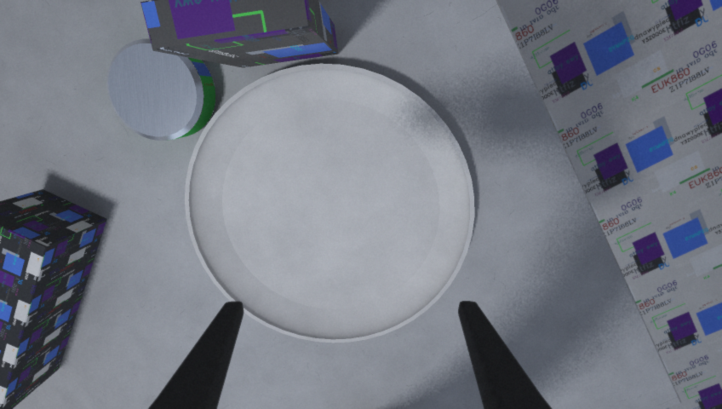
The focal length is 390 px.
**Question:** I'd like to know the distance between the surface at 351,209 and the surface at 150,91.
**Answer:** 20.5 cm

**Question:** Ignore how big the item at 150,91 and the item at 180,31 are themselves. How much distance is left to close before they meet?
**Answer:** 2.9 cm

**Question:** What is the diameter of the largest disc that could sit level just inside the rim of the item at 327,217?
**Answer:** 26.9 cm

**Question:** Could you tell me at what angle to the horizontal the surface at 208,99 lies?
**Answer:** 90 degrees

